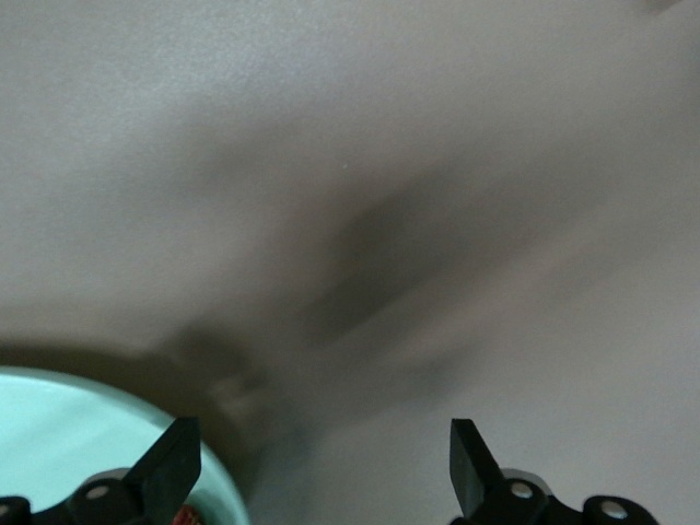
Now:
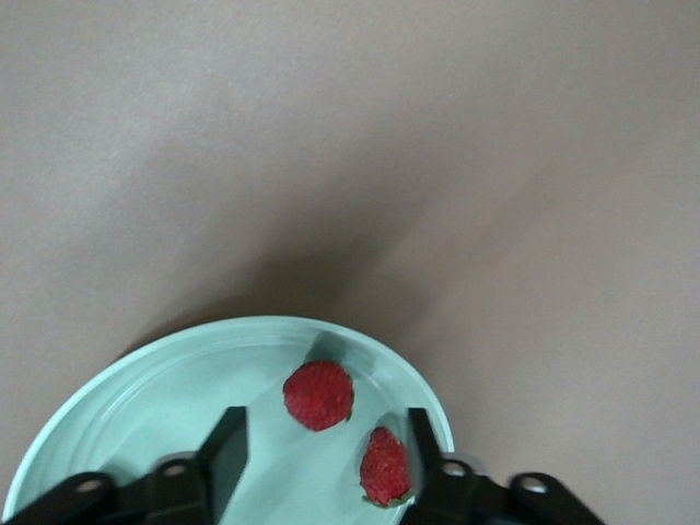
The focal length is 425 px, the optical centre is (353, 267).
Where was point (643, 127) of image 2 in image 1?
[575, 253]
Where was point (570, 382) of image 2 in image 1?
[428, 495]
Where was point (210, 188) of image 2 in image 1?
[23, 207]
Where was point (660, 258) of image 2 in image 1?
[561, 393]
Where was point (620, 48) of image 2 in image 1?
[567, 161]
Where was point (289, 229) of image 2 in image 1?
[118, 272]
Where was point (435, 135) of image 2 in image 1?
[317, 207]
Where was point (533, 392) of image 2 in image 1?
[383, 497]
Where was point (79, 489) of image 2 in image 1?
on the gripper
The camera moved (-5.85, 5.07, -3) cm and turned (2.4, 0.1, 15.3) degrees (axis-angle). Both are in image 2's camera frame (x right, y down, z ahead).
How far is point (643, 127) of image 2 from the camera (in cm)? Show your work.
Match in image 1: (575, 253)
Lens distortion: small
With the camera's turn undone = (575, 253) rotated by (-2.4, -0.1, -15.3) degrees = (564, 213)
Parallax in y = 213 - 127 = 86 px
Pixels from centre = 213 - 267 = -54 px
Depth = (focal length * move down - pixels from centre * move ahead) / parallax = (425 * 5.07 - (-54) * (-3)) / 86 = (2154.75 - 162) / 86 = 1992.75 / 86 = 23.2 cm
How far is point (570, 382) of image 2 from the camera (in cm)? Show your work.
Match in image 1: (428, 495)
Lens distortion: small
With the camera's turn undone = (428, 495) rotated by (-2.4, -0.1, -15.3) degrees = (490, 489)
Parallax in y = 489 - 382 = 107 px
Pixels from centre = 489 - 267 = 222 px
Depth = (focal length * move down - pixels from centre * move ahead) / parallax = (425 * 5.07 - 222 * (-3)) / 107 = (2154.75 - (-666)) / 107 = 2820.75 / 107 = 26.4 cm
